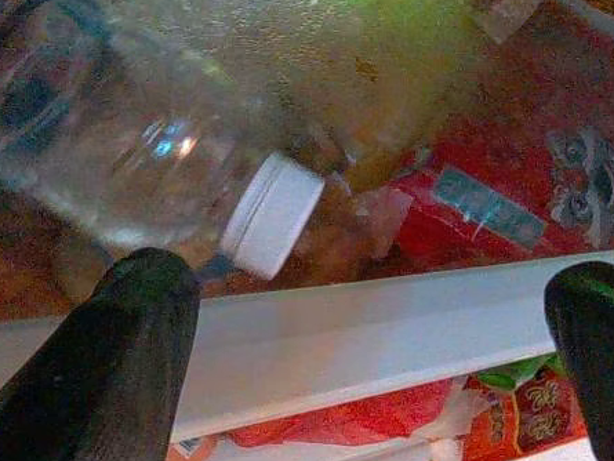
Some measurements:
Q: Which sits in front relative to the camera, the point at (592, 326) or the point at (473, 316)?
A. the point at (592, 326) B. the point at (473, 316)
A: A
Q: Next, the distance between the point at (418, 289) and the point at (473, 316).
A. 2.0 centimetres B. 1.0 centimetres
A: A
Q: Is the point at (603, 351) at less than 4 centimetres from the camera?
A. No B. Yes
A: A
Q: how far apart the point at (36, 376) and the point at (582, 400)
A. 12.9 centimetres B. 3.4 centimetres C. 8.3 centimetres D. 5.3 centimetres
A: C
